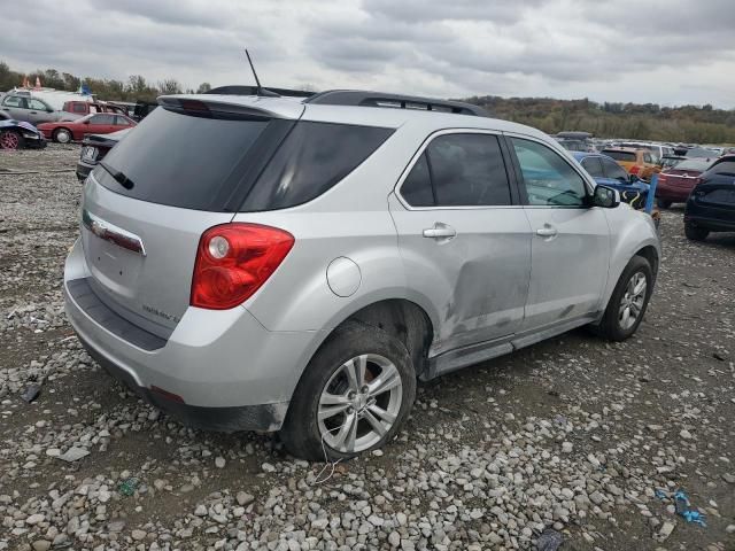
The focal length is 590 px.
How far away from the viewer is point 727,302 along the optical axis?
6.98 m

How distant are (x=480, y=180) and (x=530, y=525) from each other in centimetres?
188

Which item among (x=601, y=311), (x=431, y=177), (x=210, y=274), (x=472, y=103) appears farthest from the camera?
(x=601, y=311)

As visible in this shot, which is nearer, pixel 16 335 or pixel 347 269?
pixel 347 269

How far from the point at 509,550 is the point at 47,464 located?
221cm

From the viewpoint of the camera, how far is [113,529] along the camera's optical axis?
2488 millimetres

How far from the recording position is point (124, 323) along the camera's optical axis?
2.77 meters

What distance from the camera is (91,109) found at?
2712 centimetres

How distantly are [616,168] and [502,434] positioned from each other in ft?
37.9

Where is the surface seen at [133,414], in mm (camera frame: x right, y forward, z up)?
(-1318, 3334, -787)

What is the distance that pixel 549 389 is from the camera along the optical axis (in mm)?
4125

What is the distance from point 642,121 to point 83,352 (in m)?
70.1

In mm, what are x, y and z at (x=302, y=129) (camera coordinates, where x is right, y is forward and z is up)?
(-299, 2725, 675)

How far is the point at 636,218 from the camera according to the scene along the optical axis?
492 cm

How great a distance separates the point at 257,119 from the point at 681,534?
9.05 feet

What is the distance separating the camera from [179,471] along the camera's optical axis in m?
2.90

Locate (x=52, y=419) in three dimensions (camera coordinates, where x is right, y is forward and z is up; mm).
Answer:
(-1744, 3270, -797)

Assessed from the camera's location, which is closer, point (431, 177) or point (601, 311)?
point (431, 177)

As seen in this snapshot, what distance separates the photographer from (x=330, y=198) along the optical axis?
271 centimetres

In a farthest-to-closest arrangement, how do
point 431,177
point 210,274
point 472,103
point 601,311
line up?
point 601,311 → point 472,103 → point 431,177 → point 210,274

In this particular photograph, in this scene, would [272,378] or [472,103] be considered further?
[472,103]

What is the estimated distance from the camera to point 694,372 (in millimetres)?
4680

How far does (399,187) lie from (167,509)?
1858 mm
